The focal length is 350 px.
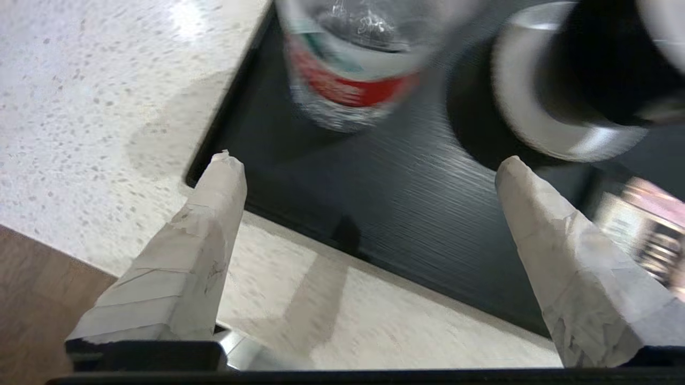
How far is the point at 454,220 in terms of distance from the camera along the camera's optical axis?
0.211 metres

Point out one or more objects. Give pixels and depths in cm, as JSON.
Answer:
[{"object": "pink-beige tea sachet", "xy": [644, 224], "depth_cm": 21.1}]

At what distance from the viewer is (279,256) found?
20.7 centimetres

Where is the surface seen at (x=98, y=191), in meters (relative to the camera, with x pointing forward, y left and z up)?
(0.203, 0.146, 0.001)

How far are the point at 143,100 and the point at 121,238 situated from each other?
84 millimetres

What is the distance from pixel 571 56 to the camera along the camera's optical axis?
0.169 meters

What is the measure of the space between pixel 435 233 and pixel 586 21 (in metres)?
0.128

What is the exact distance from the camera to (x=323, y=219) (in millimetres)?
206

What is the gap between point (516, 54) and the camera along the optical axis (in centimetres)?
20.6

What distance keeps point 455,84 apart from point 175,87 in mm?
174

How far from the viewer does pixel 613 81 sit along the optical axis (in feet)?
0.512

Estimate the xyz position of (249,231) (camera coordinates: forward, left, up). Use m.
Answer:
(0.207, 0.057, -0.022)

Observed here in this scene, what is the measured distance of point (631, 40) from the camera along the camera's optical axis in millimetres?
138

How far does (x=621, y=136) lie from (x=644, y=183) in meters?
0.033

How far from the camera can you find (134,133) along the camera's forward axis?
0.678 ft
